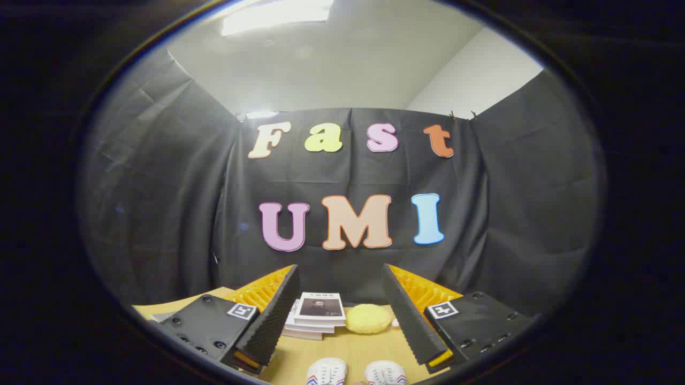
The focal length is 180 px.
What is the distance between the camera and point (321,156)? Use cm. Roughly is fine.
That's 103cm.
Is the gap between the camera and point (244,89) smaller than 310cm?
Yes
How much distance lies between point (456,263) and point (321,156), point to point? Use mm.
Estimated: 1085mm.
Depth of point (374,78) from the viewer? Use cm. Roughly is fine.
Roughly 165cm from the viewpoint.
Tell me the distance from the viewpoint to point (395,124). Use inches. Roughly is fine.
Its depth is about 42in.
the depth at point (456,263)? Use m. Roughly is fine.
Around 0.80m.
